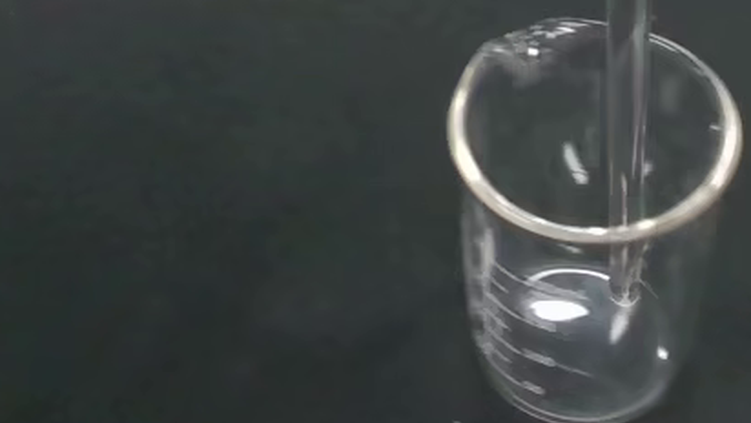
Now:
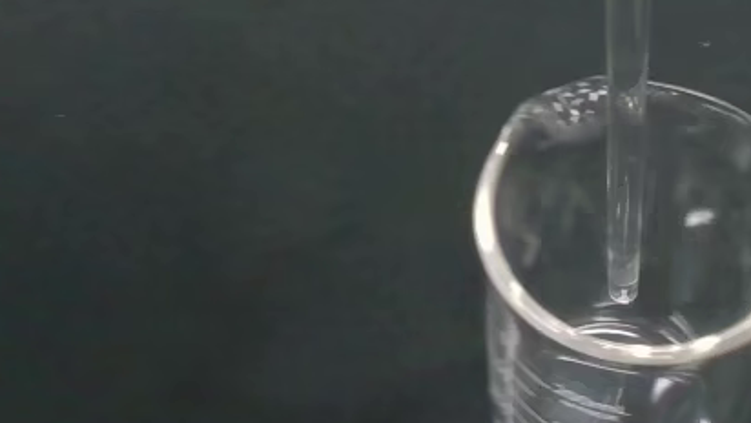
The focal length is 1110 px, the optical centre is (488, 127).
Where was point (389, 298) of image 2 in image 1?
[377, 241]
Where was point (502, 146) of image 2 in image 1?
[468, 81]
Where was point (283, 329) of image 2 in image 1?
[282, 271]
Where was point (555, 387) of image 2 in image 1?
[525, 279]
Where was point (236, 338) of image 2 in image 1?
[240, 280]
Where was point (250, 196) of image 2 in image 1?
[248, 159]
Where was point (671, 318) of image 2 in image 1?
hidden
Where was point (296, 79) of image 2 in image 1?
[285, 57]
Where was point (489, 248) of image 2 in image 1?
[463, 158]
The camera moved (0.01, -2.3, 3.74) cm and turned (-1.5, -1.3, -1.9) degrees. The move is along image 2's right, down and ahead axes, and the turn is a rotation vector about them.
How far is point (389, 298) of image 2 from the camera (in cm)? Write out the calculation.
Same point in image 1: (377, 241)
Lens distortion: small
With the camera's turn undone = (377, 241) rotated by (1.5, 1.3, 1.9) degrees = (399, 208)
Parallax in y = 208 - 298 = -90 px
Pixels from centre = 208 - 127 = 81 px
Depth = (focal length × move down - pixels from centre × move ahead) / parallax = (1110 × (-2.3) - 81 × 3.74) / (-90) = (-2553 - 302.94) / (-90) = -2855.94 / (-90) = 31.7 cm
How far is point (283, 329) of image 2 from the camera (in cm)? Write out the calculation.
Same point in image 1: (282, 271)
Lens distortion: small
With the camera's turn undone = (282, 271) rotated by (1.5, 1.3, 1.9) degrees = (304, 235)
Parallax in y = 235 - 329 = -94 px
Pixels from centre = 235 - 127 = 108 px
Depth = (focal length × move down - pixels from centre × move ahead) / parallax = (1110 × (-2.3) - 108 × 3.74) / (-94) = (-2553 - 403.92) / (-94) = -2956.92 / (-94) = 31.5 cm
